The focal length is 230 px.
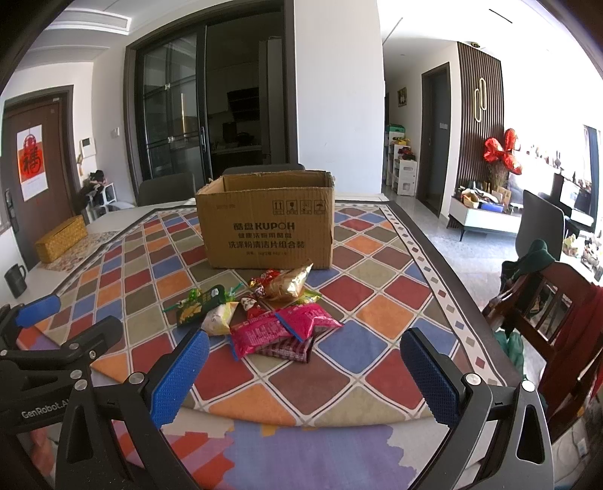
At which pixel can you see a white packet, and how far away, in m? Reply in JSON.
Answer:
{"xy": [218, 319], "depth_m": 0.276}

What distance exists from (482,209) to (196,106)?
282.2cm

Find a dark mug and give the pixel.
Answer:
(14, 281)

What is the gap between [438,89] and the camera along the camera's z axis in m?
2.189

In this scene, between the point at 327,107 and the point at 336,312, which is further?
the point at 327,107

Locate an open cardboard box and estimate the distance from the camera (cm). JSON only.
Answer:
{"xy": [267, 225], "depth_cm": 36.9}

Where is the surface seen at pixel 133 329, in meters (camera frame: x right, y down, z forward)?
(-0.270, 0.111, 0.281)

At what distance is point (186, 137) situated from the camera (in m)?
1.548

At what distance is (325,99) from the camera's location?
1.270 m

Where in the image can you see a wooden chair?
(546, 301)

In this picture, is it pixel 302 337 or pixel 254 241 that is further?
pixel 254 241

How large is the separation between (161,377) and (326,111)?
5.339 feet

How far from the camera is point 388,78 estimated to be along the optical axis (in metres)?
3.396

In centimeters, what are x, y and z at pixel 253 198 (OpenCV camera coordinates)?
(-7.9, -9.4, 34.4)

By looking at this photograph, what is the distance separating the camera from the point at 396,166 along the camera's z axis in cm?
348.2

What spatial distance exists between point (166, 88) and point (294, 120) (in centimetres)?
122.0

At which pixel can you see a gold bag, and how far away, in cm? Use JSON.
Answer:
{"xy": [288, 284], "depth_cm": 31.5}

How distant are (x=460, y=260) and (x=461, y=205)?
62.6 cm

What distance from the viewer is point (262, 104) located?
1.519 metres

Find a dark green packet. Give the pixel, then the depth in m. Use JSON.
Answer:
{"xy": [199, 307], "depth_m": 0.294}

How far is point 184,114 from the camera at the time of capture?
143.9 centimetres

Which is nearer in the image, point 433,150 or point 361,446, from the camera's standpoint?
point 361,446

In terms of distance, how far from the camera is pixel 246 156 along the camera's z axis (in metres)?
3.311
